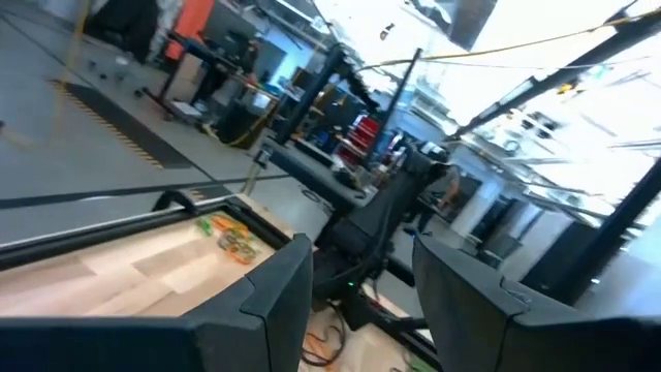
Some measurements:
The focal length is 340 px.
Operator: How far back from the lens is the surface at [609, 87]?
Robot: 3.84 m.
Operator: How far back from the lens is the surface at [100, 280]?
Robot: 0.44 m.
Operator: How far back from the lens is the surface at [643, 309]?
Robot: 3.24 m.
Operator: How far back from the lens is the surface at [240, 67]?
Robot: 3.88 m.
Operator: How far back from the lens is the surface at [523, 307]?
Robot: 0.06 m.
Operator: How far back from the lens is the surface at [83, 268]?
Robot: 0.44 m.
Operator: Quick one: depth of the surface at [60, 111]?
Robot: 2.68 m.
